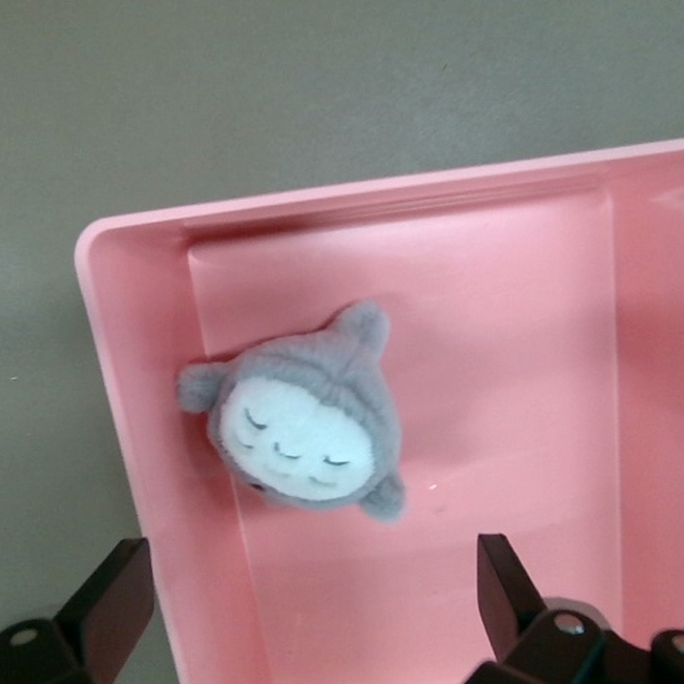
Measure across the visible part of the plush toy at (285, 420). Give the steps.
Physical size ≈ 8.2 cm
Edge pixels: (209, 429), (394, 409)
Size in the image = √((394 − 209)² + (429 − 409)²) = 186 px
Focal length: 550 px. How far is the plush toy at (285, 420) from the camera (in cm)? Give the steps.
Depth = focal length × physical size / size in the image = 550 × 8.2 / 186 = 24.2 cm
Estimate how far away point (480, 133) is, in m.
0.270
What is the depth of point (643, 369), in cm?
27.6
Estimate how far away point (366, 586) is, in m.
0.325
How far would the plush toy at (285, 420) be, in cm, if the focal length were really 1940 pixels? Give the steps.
Depth = focal length × physical size / size in the image = 1940 × 8.2 / 186 = 85.5 cm
